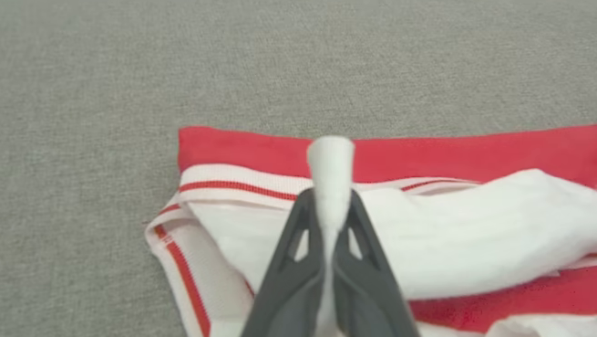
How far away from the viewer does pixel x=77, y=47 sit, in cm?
approx. 27.6 centimeters
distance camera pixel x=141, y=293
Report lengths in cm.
approx. 16.8 centimeters
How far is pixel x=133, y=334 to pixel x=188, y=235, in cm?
approx. 4.0 centimeters
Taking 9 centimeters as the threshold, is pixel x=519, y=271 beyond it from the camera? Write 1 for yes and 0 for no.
1
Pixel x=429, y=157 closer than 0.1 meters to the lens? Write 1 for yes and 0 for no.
0
